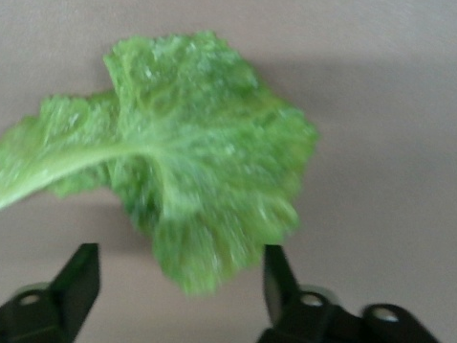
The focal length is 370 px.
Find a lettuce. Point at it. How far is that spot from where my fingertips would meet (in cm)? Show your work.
Where the fingertips would meet: pixel (180, 273), depth ≈ 16.4 cm
Lettuce: pixel (182, 148), depth ≈ 18.4 cm
Ahead = object depth - fingertip depth = 18.4 - 16.4 = 2.0 cm
Right of the fingertips ≈ 0.0 cm
Down from the fingertips ≈ -5.4 cm
Total distance = √(ahead² + right² + down²) = √(2.0² + 0.0² + (-5.4)²) = 5.8 cm
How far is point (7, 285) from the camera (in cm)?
21.3
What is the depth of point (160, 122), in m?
0.183
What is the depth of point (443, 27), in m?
0.195
